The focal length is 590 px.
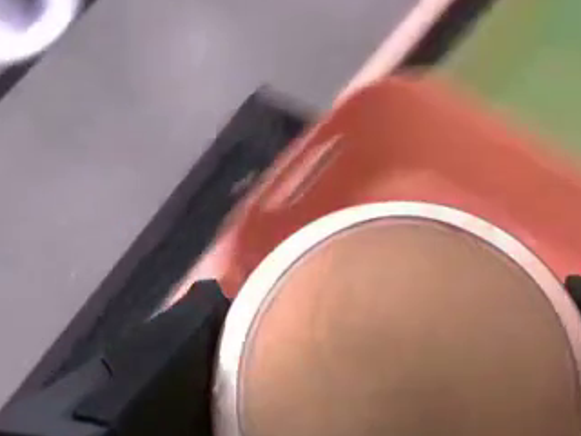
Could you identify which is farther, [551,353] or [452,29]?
[452,29]

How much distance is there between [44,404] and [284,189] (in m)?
0.23

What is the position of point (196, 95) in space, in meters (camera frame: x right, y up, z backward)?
(-0.227, 0.302, -1.465)

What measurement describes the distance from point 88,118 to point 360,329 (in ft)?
5.08

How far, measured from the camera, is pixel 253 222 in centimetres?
28.5

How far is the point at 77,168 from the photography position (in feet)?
4.85

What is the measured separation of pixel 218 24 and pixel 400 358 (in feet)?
5.08

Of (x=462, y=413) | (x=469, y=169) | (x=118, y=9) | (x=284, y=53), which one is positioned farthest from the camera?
(x=118, y=9)

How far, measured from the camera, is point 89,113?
1.53 meters

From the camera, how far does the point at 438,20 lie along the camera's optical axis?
383 mm

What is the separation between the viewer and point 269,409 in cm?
8.3

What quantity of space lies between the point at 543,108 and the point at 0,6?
1589 mm

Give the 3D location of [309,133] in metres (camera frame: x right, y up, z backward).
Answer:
(0.010, 0.042, -0.289)

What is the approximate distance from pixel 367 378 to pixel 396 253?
0.02 metres

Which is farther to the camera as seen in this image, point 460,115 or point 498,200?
point 498,200

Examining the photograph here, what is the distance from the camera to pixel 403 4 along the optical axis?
1419mm

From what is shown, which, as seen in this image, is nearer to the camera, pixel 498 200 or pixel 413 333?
pixel 413 333

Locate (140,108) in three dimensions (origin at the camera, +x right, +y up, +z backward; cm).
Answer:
(-37.0, 27.4, -149.4)

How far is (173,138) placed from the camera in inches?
56.57

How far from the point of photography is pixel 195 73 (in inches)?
58.64

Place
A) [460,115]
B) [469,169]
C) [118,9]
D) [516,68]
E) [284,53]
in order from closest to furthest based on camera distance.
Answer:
[460,115]
[469,169]
[516,68]
[284,53]
[118,9]

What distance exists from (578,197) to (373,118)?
109 mm

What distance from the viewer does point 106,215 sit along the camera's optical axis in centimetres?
141.3
